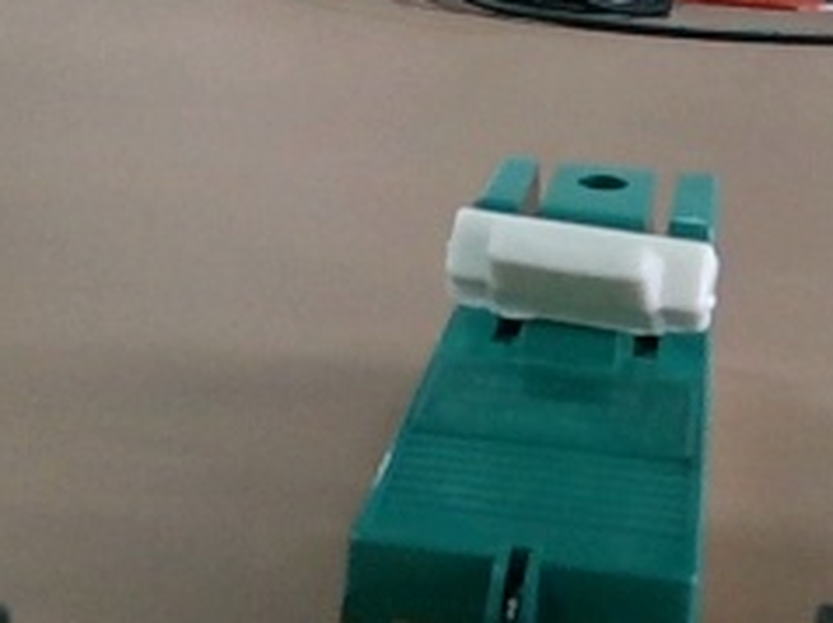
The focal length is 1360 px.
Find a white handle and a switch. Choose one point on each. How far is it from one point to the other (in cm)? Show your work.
White handle: pixel (586, 267), depth ≈ 19.0 cm
Switch: pixel (537, 481), depth ≈ 17.9 cm
Gap in the image plane ≈ 2.8 cm
Depth gap = 19.0 − 17.9 = 1.1 cm
Straight-line distance = √(gap in the image plane² + depth gap²) = √(2.8² + 1.1²) = 3.0 cm
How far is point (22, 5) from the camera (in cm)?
59.9
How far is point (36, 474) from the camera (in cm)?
23.1
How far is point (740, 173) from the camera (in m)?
0.418
